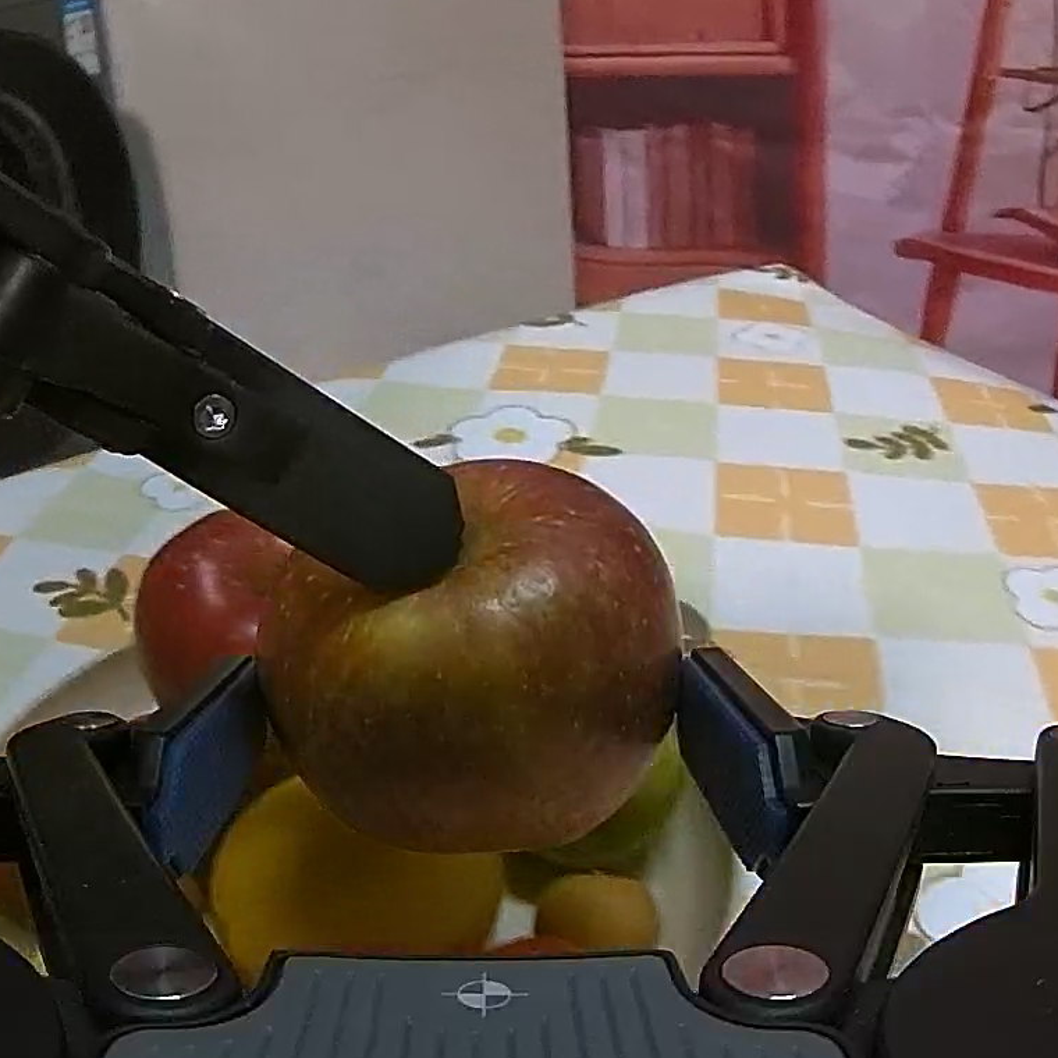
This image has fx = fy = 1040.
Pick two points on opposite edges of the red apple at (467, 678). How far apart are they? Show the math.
Actual span ≈ 5.6 cm
Edges: (300, 775), (666, 564)
Span in the image = sqrt((666 - 300)^2 + (775 - 564)^2) = 422 px
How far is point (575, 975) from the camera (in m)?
0.058
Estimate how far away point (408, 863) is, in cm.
19.0
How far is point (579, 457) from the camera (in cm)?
43.8
